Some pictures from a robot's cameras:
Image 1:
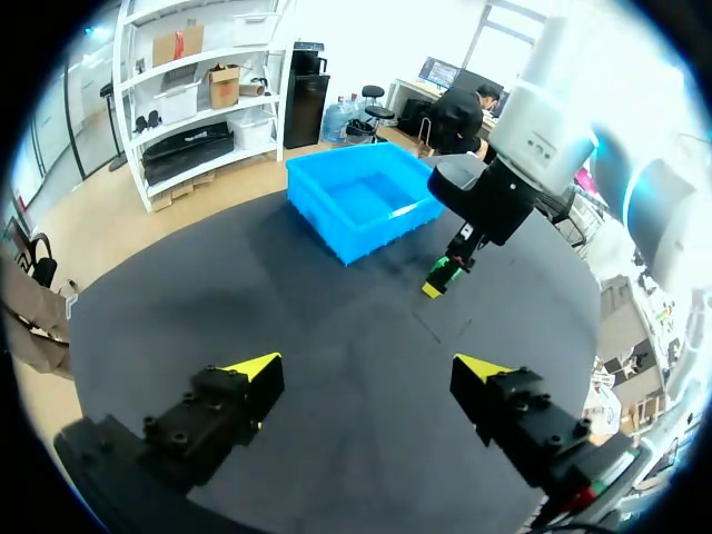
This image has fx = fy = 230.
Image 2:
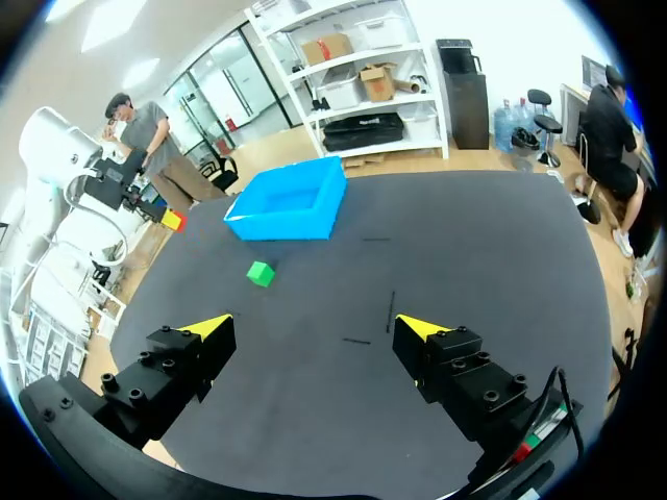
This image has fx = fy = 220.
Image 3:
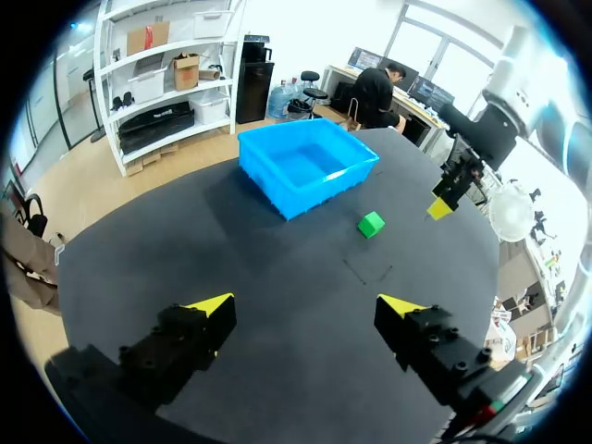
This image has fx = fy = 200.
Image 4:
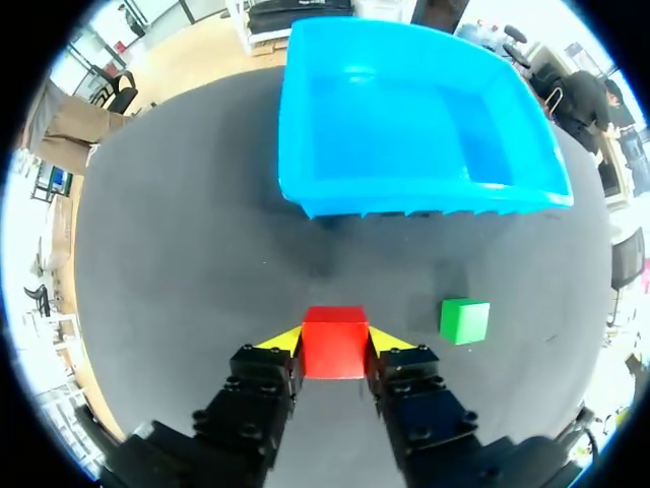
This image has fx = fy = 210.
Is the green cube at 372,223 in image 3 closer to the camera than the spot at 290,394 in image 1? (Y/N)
N

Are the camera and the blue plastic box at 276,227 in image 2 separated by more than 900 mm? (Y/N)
N

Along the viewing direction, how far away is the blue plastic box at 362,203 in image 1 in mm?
approximately 377 mm

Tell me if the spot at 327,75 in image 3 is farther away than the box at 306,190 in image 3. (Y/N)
Y

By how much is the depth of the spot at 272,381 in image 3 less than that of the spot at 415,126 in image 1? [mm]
2233 mm

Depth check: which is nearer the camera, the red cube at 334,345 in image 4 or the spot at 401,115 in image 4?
the red cube at 334,345 in image 4

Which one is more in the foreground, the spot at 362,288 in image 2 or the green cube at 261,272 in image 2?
the spot at 362,288 in image 2

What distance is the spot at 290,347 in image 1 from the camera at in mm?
approximately 227 mm

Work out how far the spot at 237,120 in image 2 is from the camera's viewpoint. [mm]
approximately 3444 mm

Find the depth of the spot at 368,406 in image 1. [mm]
approximately 206 mm

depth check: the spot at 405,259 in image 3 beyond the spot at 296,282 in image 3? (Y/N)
Y

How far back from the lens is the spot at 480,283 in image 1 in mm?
approximately 343 mm

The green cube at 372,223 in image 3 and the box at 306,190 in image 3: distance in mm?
approximately 126 mm

